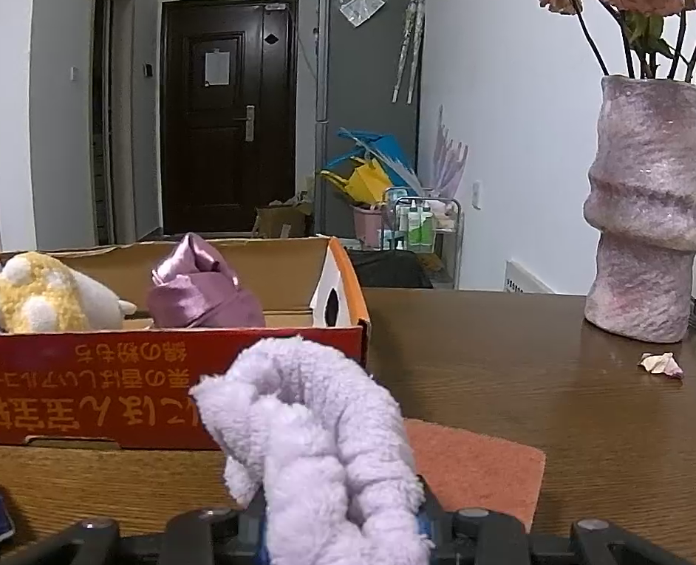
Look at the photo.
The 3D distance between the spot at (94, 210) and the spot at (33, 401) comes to 3.520 m.
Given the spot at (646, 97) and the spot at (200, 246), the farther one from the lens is the spot at (646, 97).
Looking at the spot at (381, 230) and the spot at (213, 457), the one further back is the spot at (381, 230).
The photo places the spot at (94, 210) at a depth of 3.386 m.
